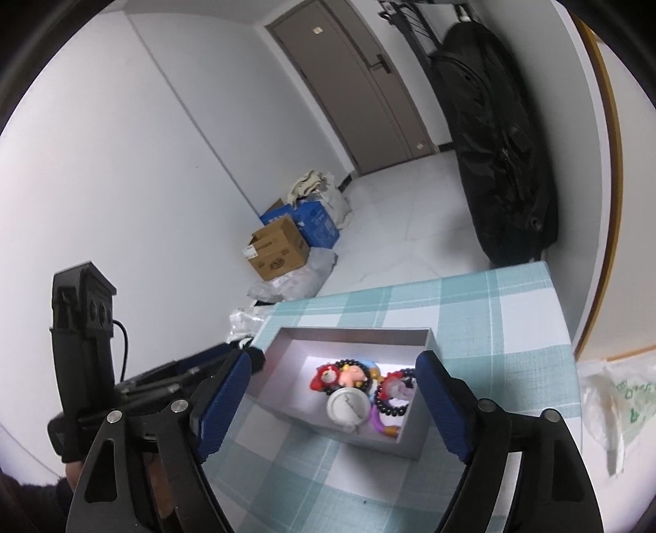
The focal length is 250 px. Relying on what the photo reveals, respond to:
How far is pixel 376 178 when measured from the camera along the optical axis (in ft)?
7.153

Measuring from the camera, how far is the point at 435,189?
1.465m

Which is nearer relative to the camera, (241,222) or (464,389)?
(464,389)

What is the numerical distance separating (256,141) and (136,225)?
997 mm

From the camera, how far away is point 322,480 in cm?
18.5

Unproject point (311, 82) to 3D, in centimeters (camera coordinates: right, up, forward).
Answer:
(-21.4, 196.1, 186.2)

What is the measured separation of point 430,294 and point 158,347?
3.464 feet

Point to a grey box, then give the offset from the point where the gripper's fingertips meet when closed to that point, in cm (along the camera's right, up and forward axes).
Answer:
(410, 441), offset (5.2, -7.2, 1.7)

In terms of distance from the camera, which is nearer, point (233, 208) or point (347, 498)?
point (347, 498)

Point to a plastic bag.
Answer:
[615,405]

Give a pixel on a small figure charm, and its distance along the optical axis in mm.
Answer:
[349, 375], 239 mm

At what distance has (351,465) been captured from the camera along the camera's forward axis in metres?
0.187

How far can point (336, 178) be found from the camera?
2250mm

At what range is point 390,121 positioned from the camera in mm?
1955

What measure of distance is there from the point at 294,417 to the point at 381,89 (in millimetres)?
2467

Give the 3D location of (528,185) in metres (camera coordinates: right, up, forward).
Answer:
(0.290, 0.148, 0.273)

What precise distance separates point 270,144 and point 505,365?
6.032 feet

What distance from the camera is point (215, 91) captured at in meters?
1.139

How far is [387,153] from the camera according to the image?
220.6cm

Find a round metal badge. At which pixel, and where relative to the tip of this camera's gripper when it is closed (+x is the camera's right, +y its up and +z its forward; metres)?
[347,408], offset (0.012, -0.081, 0.092)

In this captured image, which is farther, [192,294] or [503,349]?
[192,294]
